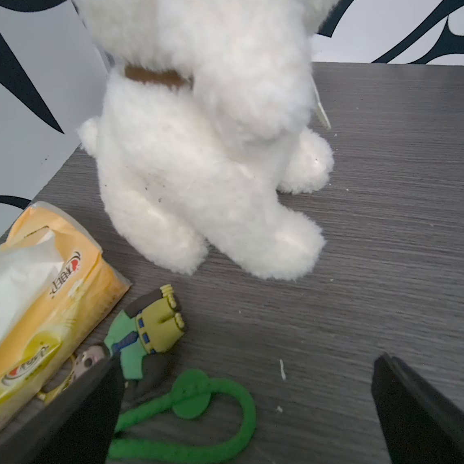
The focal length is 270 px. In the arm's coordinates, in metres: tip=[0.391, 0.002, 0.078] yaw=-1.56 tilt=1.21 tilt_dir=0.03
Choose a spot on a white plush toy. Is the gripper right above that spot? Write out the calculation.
White plush toy: at (199, 139)
Going straight down, the gripper lands at: (248, 409)
Error right in the picture ~ -0.018 m
Error up in the picture ~ 0.086 m
Picture right, in the arm's axes = (cos(yaw), sin(yaw)) = (cos(-1.56), sin(-1.56)) = (0.011, -1.000)
Picture up, in the arm's axes = (-sin(yaw), cos(yaw)) = (1.000, 0.011)
Move = error right * picture right + error up * picture up = -0.018 * (0.011, -1.000) + 0.086 * (1.000, 0.011) = (0.086, 0.019) m
Goal = tip + move = (0.391, 0.002) + (0.086, 0.019) = (0.477, 0.021) m
Length of the move = sqrt(0.086**2 + 0.019**2) = 0.088 m
Lined up (within 0.02 m)? 0.088 >= 0.02, so no
